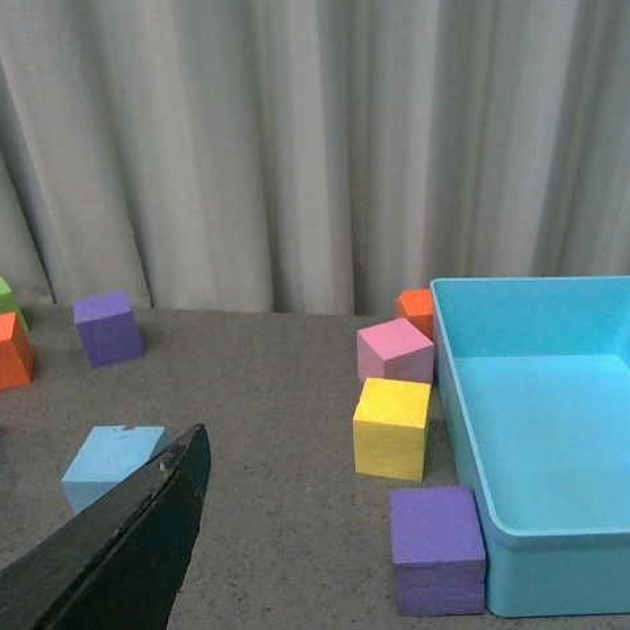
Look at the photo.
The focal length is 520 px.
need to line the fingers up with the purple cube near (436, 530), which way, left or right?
Right.
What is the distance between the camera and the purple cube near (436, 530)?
Roughly 13.4 inches.
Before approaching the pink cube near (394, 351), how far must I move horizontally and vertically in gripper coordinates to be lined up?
Right by 0.5 inches / down by 8.4 inches.
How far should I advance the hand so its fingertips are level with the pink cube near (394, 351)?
Roughly 14.0 inches.
